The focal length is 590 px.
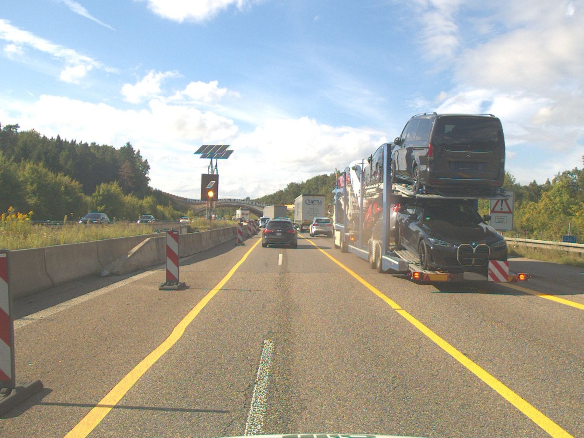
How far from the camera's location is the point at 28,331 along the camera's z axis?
485 cm

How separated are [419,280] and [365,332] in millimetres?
4876

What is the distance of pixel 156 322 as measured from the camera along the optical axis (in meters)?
8.60

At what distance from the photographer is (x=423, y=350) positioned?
22.9 feet

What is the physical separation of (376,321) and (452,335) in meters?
1.38

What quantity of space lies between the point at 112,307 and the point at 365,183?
41.1 feet

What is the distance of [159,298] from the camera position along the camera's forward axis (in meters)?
11.2

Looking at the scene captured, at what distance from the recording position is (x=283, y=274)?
52.8 ft

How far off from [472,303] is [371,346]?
4350 mm

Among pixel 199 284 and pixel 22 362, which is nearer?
pixel 22 362

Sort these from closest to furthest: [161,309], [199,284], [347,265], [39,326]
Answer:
[39,326] → [161,309] → [199,284] → [347,265]

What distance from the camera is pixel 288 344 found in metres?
7.34

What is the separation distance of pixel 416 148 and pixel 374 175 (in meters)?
3.94

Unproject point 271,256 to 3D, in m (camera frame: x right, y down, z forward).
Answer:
(-0.83, 1.42, 23.38)

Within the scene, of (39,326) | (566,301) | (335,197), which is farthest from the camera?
(335,197)

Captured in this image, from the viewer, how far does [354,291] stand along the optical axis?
41.3 feet

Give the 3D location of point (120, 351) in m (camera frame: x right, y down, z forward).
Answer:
(-1.95, 1.44, 6.73)

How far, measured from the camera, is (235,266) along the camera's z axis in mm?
18488

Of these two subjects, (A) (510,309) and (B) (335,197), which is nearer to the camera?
(A) (510,309)

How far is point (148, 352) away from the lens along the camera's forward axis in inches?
267

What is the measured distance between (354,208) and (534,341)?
57.3 feet

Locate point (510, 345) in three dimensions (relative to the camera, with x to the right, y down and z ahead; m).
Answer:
(2.71, 1.49, 7.28)

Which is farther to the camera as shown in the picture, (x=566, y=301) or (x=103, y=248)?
(x=103, y=248)
